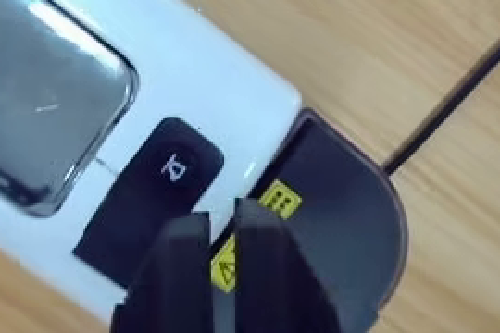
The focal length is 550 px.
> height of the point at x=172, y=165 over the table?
8.7 in.
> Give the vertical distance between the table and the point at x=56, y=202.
8.6 in.
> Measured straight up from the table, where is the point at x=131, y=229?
8.6 in.
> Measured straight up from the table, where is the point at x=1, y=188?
8.5 in.
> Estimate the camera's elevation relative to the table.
14.5 in.
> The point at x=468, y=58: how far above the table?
0.0 in.
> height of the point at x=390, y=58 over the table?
0.0 in.
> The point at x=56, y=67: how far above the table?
8.6 in.
